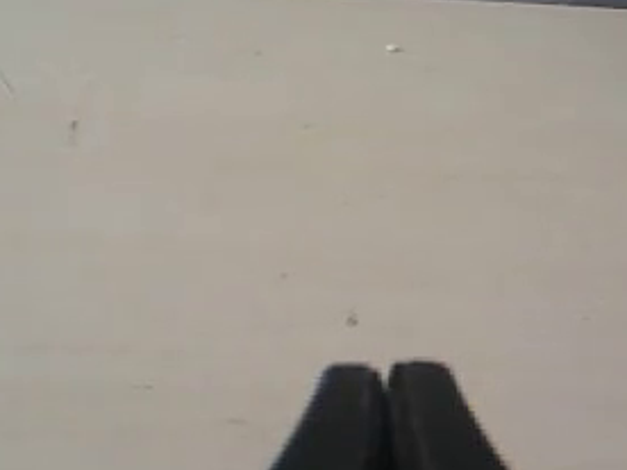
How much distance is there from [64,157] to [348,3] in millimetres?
227

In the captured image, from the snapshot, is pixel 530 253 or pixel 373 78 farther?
pixel 373 78

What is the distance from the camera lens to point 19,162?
49.7 cm

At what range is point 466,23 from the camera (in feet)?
2.11

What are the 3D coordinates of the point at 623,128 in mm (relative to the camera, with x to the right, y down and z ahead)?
(156, -53, 552)

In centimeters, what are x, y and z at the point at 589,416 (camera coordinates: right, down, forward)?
(9.5, 6.2, 38.5)

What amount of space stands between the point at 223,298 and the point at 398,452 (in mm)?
332

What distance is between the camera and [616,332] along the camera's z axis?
0.42m

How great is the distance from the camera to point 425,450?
0.10m

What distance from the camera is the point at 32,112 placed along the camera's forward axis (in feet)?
1.75

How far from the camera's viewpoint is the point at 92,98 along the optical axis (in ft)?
1.80

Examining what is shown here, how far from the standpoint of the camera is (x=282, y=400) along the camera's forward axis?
384 mm

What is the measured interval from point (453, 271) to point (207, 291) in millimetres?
98

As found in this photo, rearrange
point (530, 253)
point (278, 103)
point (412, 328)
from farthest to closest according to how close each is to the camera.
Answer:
1. point (278, 103)
2. point (530, 253)
3. point (412, 328)

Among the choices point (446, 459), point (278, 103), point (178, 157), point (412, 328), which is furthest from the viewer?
point (278, 103)

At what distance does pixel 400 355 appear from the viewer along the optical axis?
15.99 inches

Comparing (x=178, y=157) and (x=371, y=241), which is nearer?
(x=371, y=241)

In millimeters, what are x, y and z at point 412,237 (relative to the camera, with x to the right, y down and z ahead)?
(41, 1, 467)

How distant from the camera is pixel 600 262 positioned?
459 millimetres

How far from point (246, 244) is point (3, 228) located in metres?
0.10

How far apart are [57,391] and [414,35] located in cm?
32.4

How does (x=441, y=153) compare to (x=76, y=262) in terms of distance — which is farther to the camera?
(x=441, y=153)
